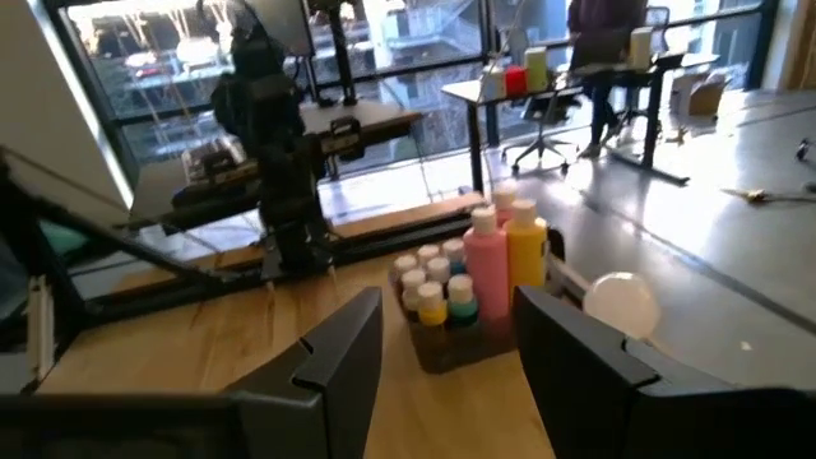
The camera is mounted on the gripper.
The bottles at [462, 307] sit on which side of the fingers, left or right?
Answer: right
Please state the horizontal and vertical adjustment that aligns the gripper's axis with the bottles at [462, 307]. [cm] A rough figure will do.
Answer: right: 4 centimetres / down: 19 centimetres
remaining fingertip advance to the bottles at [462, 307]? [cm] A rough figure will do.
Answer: 31 centimetres
